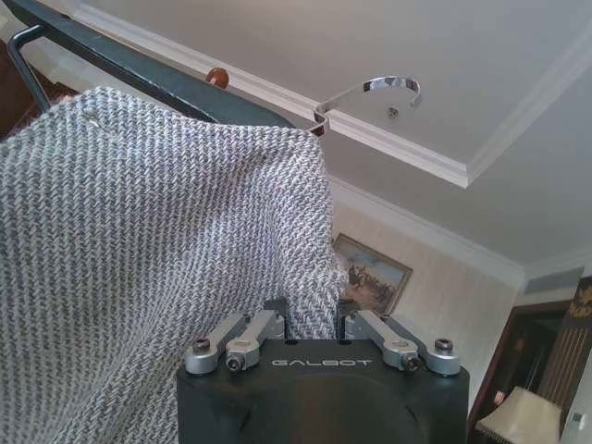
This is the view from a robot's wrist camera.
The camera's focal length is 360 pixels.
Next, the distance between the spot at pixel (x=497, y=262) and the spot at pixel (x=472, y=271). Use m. 0.26 metres
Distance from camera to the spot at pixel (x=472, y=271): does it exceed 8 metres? no
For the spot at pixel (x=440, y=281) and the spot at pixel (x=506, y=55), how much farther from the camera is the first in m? 1.78 metres
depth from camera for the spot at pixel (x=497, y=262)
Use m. 3.54 metres
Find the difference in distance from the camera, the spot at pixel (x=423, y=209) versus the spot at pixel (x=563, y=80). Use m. 1.84 metres
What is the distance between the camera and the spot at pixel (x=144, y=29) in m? 3.35 metres
